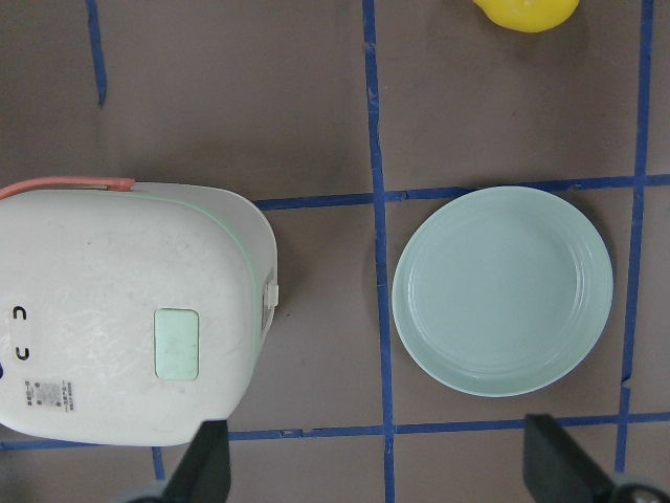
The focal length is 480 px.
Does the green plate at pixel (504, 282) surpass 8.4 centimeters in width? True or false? true
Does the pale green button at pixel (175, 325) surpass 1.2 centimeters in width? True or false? true
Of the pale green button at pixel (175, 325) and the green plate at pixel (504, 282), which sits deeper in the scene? the green plate
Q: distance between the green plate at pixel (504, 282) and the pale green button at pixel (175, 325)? 30.5 centimeters
